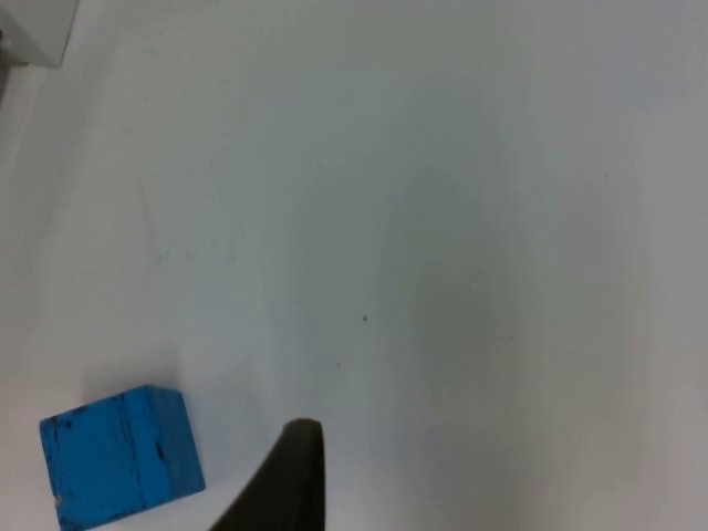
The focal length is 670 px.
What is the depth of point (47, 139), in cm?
37.5
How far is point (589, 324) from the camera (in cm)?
33.6
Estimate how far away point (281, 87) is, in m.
0.376
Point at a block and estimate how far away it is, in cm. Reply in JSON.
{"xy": [120, 454], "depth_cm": 28.5}
